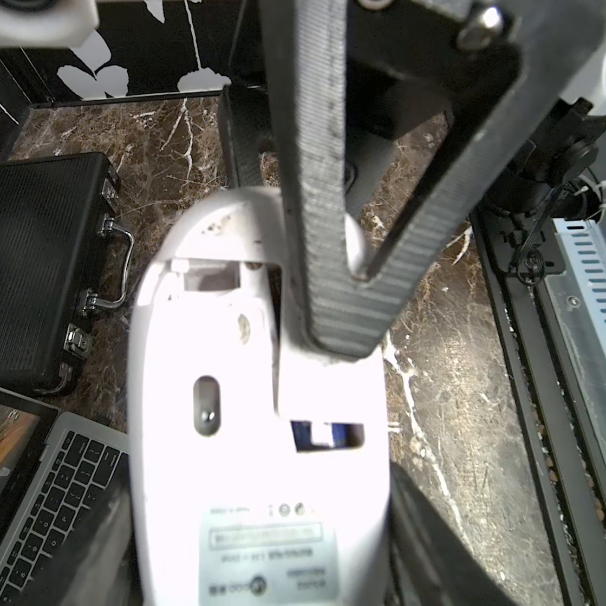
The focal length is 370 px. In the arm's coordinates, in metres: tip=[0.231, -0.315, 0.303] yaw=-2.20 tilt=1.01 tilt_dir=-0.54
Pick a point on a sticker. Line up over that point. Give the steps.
Sticker: pixel (268, 546)
Going straight down, the gripper lands at: (262, 477)
Offset right in the image ≈ 0.004 m
Offset up in the image ≈ -0.012 m
Image right, in the arm's axes = (cos(yaw), sin(yaw)) = (cos(-2.20), sin(-2.20)) = (-0.589, -0.808)
Image up, in the arm's axes = (-sin(yaw), cos(yaw)) = (0.808, -0.589)
Move = offset right × image right + offset up × image up = 0.004 × (-0.589, -0.808) + (-0.012) × (0.808, -0.589) = (-0.012, 0.004) m
Goal = tip + move = (0.231, -0.315) + (-0.012, 0.004) = (0.219, -0.311) m
Distance to move = √((-0.012)² + 0.004²) = 0.013 m
Lined up before the move (within 0.02 m)? 0.013 < 0.02, so yes
